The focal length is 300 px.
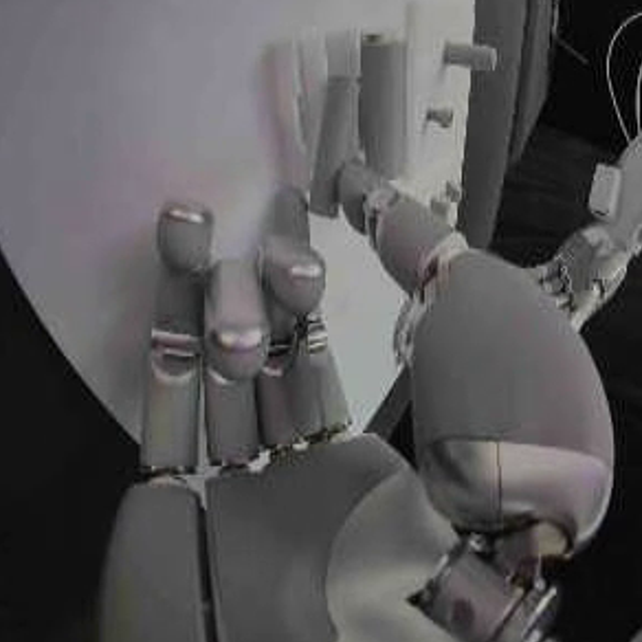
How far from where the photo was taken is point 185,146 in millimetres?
89

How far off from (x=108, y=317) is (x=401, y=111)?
14.4 cm

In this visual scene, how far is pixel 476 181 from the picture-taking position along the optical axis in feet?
1.287

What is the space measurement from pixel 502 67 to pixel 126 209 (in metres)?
0.531

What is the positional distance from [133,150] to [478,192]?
49.2cm

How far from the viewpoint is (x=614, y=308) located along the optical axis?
0.876 m

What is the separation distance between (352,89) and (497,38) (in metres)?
0.381

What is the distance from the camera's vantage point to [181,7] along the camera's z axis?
66 millimetres

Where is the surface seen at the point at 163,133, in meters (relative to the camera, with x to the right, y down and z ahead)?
(-0.053, -0.047, 0.081)

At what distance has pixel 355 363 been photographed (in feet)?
0.820

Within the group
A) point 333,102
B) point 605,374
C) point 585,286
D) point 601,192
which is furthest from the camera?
point 605,374

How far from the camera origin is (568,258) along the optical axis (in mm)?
314

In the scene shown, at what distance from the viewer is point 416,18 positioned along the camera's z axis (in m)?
0.143

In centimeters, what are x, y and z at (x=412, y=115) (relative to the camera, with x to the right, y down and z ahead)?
(6.2, -11.3, 17.7)

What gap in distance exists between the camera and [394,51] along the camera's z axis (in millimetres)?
105

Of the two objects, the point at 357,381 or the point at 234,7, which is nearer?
the point at 234,7

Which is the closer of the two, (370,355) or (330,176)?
(330,176)

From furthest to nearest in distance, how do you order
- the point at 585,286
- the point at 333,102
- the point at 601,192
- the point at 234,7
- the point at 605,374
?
the point at 605,374
the point at 585,286
the point at 601,192
the point at 333,102
the point at 234,7

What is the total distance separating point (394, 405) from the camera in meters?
0.425

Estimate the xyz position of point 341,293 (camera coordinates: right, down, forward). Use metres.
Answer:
(0.014, -0.015, 0.195)

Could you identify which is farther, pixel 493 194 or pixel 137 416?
pixel 493 194

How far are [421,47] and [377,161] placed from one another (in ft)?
0.311

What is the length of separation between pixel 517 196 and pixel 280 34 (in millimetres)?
1649
